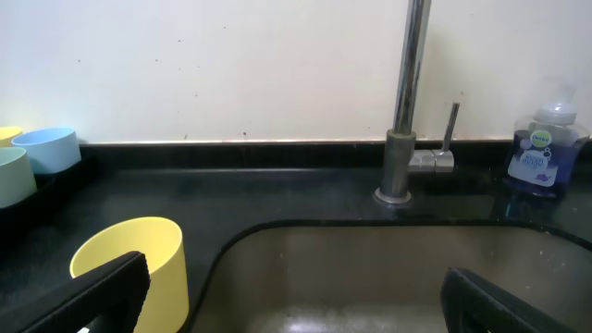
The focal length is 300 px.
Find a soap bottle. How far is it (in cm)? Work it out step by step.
Pixel: (549, 137)
Edges: (525, 191), (571, 85)
Span in pixels = √((571 - 525)² + (191 - 85)²) = 116 px
Actual span ≈ 16.1 cm
Depth = focal length × actual span / span in pixels = 300 × 16.1 / 116 = 41.6 cm
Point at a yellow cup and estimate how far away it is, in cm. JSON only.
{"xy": [149, 235], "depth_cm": 26.6}
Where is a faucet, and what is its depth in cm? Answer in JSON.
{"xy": [405, 160], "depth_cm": 41.4}
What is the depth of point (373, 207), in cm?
42.8
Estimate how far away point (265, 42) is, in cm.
47.7
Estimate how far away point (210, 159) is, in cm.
54.8
